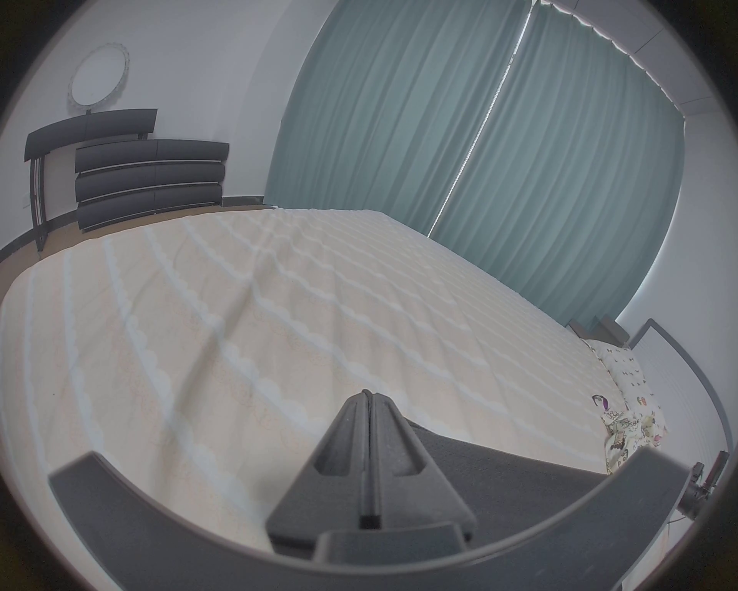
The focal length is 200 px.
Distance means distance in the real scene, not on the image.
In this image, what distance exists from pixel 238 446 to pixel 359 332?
182 mm

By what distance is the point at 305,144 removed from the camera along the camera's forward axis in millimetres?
1413

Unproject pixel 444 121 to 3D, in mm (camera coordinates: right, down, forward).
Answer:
(516, -1160, 1012)

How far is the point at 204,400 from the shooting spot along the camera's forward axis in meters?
0.12

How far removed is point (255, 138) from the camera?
49.42 inches

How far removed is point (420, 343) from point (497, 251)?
4.058 feet

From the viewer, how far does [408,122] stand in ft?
3.62

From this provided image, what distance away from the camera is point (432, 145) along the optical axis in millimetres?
1110

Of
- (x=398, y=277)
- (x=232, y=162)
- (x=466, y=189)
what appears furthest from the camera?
(x=232, y=162)

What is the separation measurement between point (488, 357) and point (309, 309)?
32.1 cm

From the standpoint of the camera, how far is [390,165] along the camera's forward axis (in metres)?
1.27

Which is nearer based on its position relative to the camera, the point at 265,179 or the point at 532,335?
the point at 532,335

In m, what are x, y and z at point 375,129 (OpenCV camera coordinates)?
(0.062, -1.206, 1.201)

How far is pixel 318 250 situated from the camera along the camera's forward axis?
1.339ft

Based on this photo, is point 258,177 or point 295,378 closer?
point 295,378

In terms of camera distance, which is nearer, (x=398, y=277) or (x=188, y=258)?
(x=188, y=258)

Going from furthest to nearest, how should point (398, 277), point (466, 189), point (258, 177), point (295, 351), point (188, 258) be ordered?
point (258, 177) → point (466, 189) → point (398, 277) → point (188, 258) → point (295, 351)

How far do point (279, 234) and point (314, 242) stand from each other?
0.259 feet

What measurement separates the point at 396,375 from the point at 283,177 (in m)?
1.99

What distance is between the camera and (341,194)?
58.70 inches

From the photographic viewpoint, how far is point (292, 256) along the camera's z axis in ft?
1.15

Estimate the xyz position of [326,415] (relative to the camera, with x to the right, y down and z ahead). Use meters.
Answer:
(-0.035, 0.103, 0.156)

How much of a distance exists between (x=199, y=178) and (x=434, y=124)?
68.38 inches
